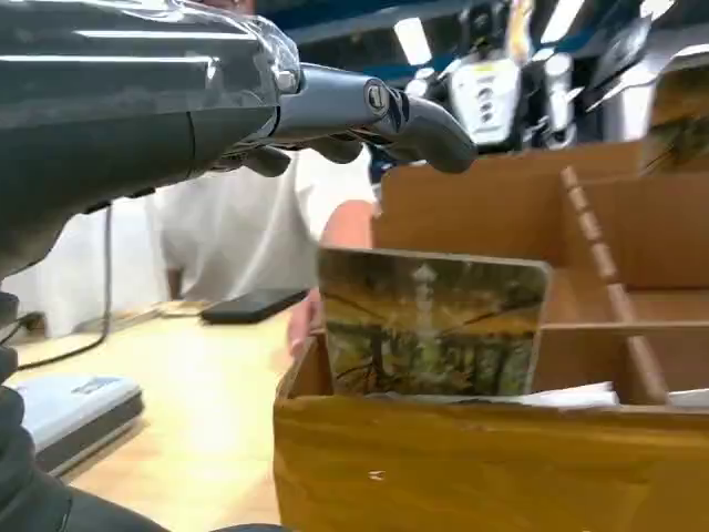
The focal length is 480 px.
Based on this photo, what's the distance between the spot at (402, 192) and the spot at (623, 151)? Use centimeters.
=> That's roughly 11.0 centimeters.
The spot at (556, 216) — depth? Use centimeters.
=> Approximately 25.6 centimeters.
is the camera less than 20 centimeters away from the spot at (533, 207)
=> Nope.
